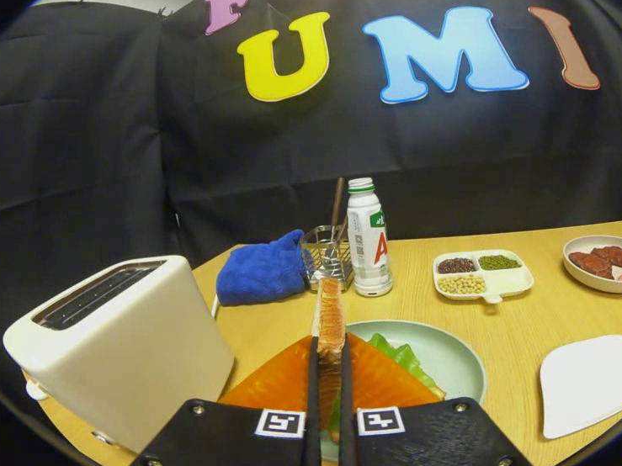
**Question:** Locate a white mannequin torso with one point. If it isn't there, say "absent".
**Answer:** absent

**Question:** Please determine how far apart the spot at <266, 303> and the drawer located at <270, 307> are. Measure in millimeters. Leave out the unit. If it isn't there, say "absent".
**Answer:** absent

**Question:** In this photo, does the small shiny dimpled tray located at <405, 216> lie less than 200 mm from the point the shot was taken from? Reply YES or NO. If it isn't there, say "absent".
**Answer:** absent

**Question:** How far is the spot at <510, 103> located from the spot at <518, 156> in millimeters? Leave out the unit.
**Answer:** 141

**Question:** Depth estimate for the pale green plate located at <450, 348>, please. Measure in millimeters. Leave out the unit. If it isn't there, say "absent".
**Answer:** 229

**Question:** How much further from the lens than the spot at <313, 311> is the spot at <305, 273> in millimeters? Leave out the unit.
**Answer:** 70

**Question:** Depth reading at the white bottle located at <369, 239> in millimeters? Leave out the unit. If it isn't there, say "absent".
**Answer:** 398

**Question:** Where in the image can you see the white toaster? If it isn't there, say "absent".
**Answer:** <122, 344>

